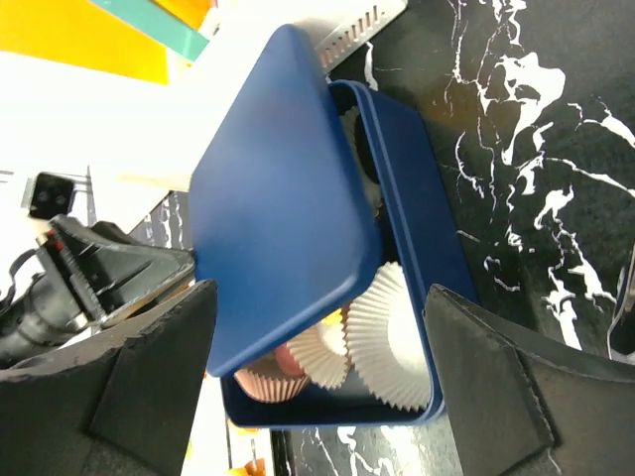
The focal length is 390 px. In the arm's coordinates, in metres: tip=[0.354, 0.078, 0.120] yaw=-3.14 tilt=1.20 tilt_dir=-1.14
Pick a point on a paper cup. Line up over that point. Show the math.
Paper cup: pixel (387, 354)
Spot straight below the gripper: (454, 292)
Offset right in the image ≈ -0.040 m
Offset up in the image ≈ -0.037 m
Image right, in the arm's axes = (cos(yaw), sin(yaw)) = (cos(-3.14), sin(-3.14)) = (-1.000, -0.002)
Image up, in the arm's axes = (-sin(yaw), cos(yaw)) = (0.002, -1.000)
Move = offset right × image right + offset up × image up = -0.040 × (-1.000, -0.002) + (-0.037) × (0.002, -1.000) = (0.040, 0.037) m
New position = tip + move = (0.354, 0.078) + (0.040, 0.037) = (0.394, 0.115) m
Distance to move = √(0.040² + 0.037²) = 0.054 m
Lined up to begin with (within 0.02 m)? 0.054 ≥ 0.02, so no
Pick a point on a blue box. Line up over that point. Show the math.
Blue box: pixel (285, 232)
Spot straight below the gripper: (454, 292)
Offset right in the image ≈ -0.059 m
Offset up in the image ≈ 0.034 m
Image right, in the arm's axes = (cos(yaw), sin(yaw)) = (cos(-3.14), sin(-3.14)) = (-1.000, -0.002)
Image up, in the arm's axes = (-sin(yaw), cos(yaw)) = (0.002, -1.000)
Move = offset right × image right + offset up × image up = -0.059 × (-1.000, -0.002) + 0.034 × (0.002, -1.000) = (0.059, -0.034) m
New position = tip + move = (0.354, 0.078) + (0.059, -0.034) = (0.413, 0.044) m
Distance to move = √(0.059² + (-0.034)²) = 0.068 m
Lined up to begin with (within 0.02 m)? 0.068 ≥ 0.02, so no
